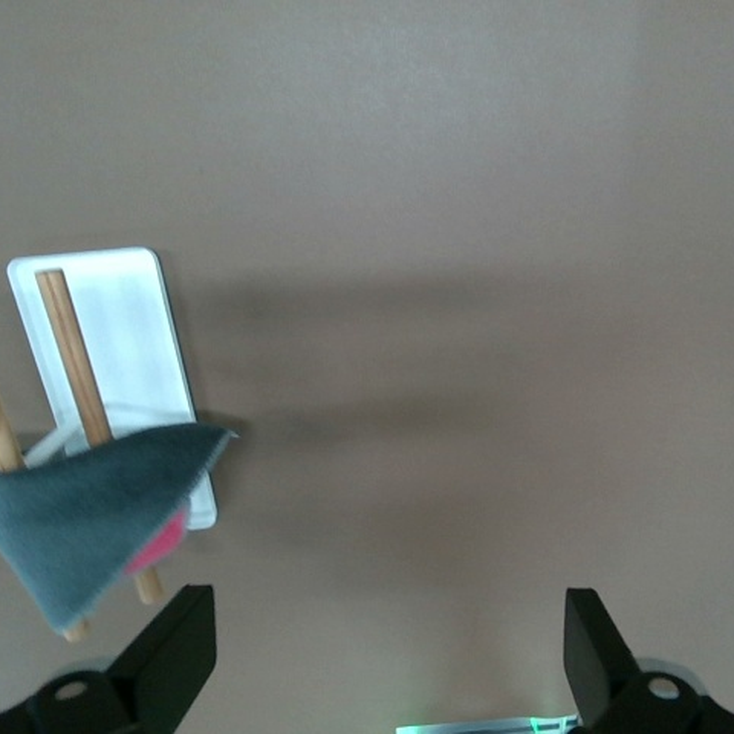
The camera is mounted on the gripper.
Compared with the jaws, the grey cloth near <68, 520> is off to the left.
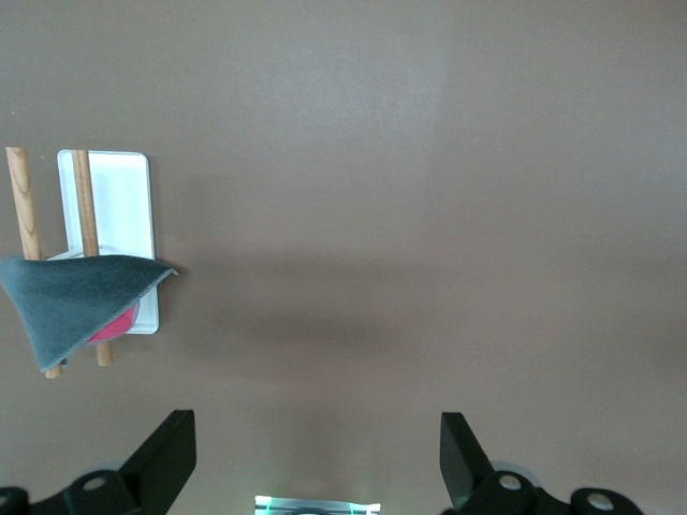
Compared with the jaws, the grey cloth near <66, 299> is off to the left.
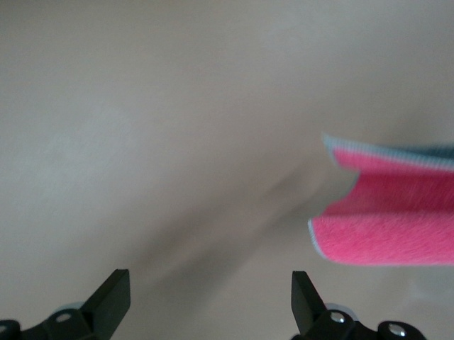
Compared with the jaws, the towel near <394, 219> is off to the right.
